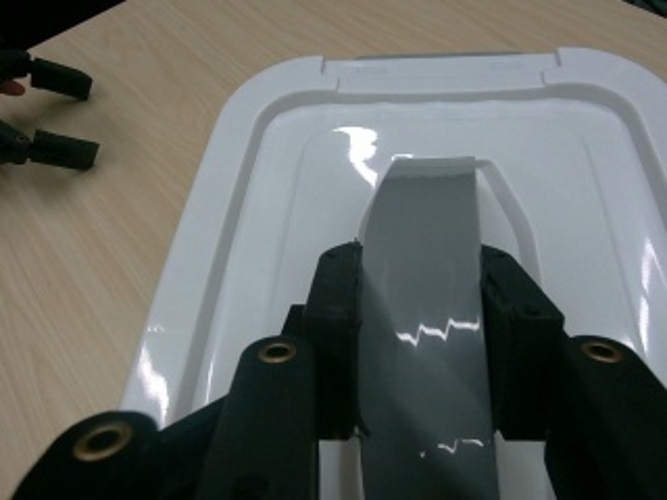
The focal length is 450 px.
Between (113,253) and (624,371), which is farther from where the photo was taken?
(113,253)

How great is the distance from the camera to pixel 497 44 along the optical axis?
0.38 m

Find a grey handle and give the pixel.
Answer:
[422, 240]

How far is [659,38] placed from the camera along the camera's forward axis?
355 mm

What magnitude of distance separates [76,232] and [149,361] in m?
0.26

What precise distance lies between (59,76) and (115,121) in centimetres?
5.7

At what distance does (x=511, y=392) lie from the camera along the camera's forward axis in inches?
2.94

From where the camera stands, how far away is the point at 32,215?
0.35m

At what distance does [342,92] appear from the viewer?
0.18 metres

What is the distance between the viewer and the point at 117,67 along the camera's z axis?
43.5cm

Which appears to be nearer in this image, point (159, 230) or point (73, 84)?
point (159, 230)

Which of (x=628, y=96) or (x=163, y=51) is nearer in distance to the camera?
(x=628, y=96)

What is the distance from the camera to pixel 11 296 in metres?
0.32

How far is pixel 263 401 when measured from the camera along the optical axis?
62mm

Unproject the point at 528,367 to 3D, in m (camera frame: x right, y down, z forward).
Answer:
(0.033, 0.020, 0.073)

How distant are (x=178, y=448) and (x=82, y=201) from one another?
33.4cm

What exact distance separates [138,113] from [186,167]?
8.6 centimetres

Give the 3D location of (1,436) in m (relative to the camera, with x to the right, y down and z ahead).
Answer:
(-0.184, 0.104, 0.268)
